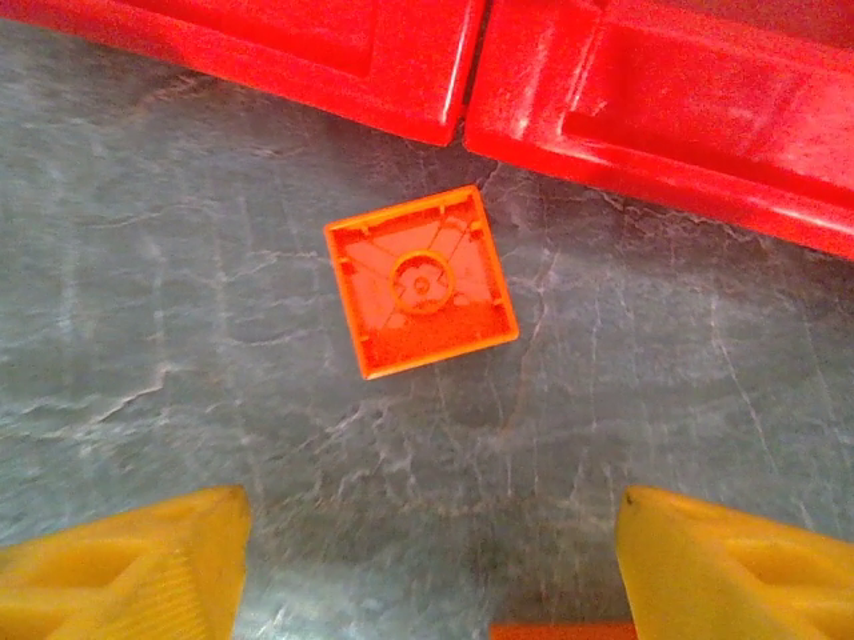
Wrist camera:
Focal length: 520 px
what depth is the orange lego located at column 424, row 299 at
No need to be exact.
11 centimeters
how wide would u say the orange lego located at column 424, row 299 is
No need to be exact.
3 centimeters
